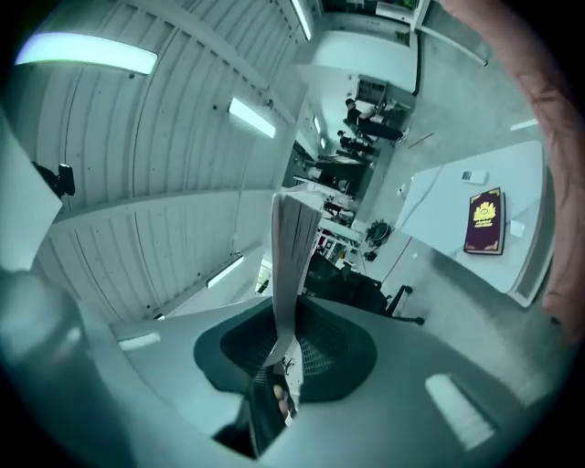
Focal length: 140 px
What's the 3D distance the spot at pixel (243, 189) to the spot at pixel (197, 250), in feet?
Around 5.0 ft.
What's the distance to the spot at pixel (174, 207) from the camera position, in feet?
Around 5.3 ft.
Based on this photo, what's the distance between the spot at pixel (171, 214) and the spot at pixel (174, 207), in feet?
Around 0.3 ft.
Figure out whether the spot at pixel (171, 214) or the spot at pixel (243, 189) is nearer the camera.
The spot at pixel (171, 214).
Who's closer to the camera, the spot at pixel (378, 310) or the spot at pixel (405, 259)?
The spot at pixel (378, 310).
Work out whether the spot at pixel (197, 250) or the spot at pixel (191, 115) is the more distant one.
The spot at pixel (197, 250).
